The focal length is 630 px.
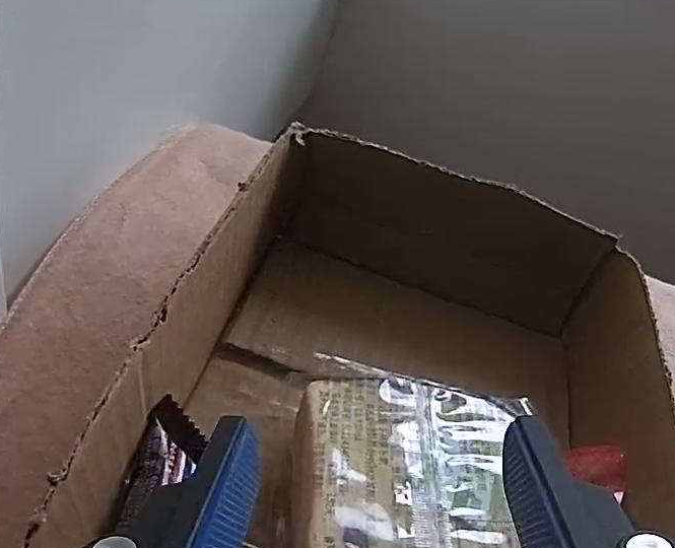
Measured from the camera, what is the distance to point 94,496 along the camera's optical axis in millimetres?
144

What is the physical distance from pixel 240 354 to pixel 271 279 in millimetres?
46

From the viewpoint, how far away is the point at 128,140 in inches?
11.48

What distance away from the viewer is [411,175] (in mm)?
278

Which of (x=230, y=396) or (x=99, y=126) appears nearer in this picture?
(x=230, y=396)

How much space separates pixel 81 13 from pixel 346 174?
138 mm

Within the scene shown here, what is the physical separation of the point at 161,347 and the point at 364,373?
0.099 meters

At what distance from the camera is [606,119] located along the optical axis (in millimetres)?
727

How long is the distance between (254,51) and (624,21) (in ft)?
1.555

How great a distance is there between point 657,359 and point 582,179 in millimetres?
619

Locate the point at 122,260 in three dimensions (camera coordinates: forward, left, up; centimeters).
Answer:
(25.6, 9.2, 0.6)

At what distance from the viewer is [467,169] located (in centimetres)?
80.9

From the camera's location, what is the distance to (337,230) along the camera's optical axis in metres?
0.299

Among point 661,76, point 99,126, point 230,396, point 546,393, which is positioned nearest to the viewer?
point 230,396

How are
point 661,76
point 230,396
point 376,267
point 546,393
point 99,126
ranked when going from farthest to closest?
point 661,76 > point 376,267 > point 546,393 > point 99,126 > point 230,396

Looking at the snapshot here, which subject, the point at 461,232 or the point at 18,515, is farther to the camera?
the point at 461,232

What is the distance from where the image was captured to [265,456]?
0.213 meters

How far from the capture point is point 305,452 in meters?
0.186

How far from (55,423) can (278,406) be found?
0.273 ft

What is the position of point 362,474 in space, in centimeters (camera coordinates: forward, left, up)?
(17.9, -0.7, -6.0)

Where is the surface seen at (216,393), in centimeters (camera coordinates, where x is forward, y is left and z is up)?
(23.0, 4.6, -4.5)

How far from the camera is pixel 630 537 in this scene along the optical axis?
0.074 m

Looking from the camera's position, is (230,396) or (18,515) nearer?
(18,515)
